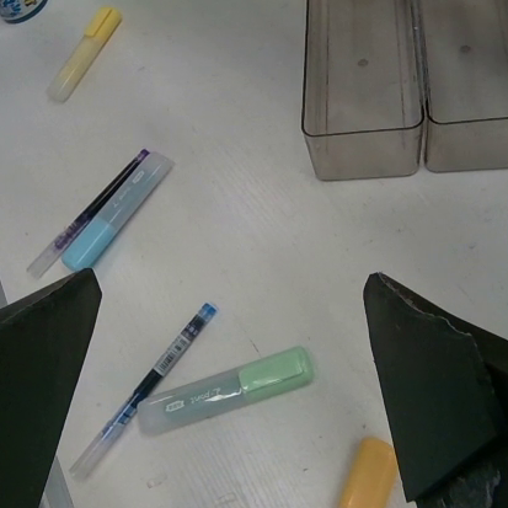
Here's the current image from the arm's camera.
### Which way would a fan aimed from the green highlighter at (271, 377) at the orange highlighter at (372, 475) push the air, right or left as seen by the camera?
right

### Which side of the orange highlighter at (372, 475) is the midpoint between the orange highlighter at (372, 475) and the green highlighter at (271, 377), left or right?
left

